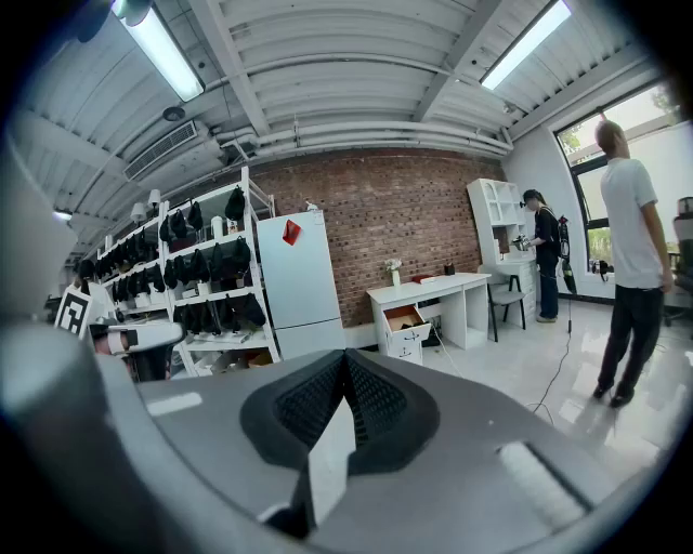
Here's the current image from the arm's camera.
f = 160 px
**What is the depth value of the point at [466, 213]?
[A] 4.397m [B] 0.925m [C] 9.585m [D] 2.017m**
[D] 2.017m

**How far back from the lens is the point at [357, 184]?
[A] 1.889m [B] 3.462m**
[A] 1.889m

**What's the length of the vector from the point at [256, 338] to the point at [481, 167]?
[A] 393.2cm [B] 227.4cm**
[A] 393.2cm

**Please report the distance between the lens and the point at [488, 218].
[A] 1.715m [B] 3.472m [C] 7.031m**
[A] 1.715m

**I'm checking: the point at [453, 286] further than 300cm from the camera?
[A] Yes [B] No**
[B] No

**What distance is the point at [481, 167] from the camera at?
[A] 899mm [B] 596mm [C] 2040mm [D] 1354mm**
[C] 2040mm

